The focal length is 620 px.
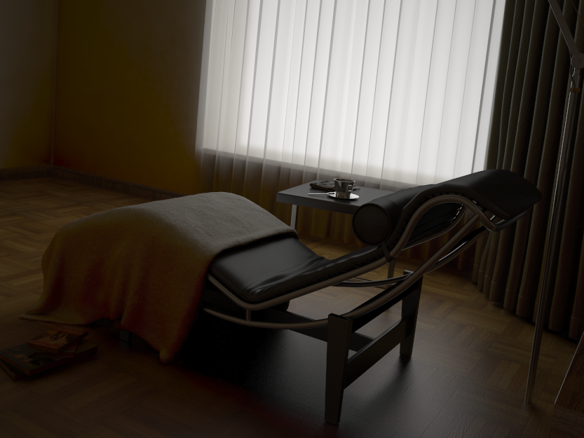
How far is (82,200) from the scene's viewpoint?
468cm

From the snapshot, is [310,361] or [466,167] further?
[466,167]

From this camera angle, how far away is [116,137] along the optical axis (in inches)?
199

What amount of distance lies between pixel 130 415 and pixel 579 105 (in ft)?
7.18

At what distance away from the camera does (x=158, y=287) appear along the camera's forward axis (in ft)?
7.53

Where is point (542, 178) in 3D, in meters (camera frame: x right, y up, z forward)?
(1.16, 0.19, 2.82)

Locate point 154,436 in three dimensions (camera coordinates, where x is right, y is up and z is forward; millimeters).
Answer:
(-389, -617, 1839)

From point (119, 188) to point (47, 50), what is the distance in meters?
1.37

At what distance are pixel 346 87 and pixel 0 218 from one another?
92.1 inches

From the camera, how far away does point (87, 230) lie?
2459 millimetres

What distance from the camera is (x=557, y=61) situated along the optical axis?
2.71m

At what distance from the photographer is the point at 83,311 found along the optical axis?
2.53 metres

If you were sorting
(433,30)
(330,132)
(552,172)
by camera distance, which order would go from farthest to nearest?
(330,132)
(433,30)
(552,172)

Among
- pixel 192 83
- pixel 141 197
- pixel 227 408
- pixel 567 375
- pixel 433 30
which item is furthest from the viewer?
pixel 141 197

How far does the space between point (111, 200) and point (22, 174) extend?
107 cm

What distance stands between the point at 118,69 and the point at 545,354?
3.82m

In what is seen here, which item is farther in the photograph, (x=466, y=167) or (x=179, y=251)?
(x=466, y=167)

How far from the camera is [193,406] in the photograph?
2.01 meters

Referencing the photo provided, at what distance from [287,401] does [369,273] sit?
152 cm

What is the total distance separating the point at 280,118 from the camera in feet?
13.5

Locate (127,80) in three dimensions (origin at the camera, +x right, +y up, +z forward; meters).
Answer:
(-1.31, 1.11, 4.91)

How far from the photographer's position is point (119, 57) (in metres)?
4.92

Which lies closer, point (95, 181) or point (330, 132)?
point (330, 132)
